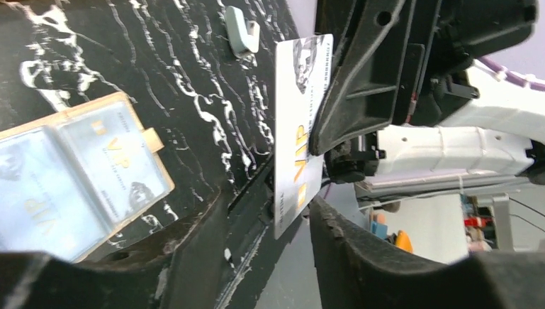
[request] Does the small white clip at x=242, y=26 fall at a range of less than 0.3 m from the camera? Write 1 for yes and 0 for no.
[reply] 0
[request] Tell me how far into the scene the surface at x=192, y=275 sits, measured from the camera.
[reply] I'd say 0.086 m.
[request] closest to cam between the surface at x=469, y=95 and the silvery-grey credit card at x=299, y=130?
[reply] The silvery-grey credit card at x=299, y=130 is closest.
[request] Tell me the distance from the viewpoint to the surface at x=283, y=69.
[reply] Maybe 0.113 m.
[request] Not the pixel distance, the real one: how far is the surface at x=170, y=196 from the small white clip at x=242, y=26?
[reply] Best guess: 0.261 m.
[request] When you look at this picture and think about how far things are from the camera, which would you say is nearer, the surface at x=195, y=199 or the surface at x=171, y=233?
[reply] The surface at x=171, y=233 is the nearer one.
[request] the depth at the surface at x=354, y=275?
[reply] Roughly 0.069 m.
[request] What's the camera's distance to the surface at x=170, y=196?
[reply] It's 0.309 m away.
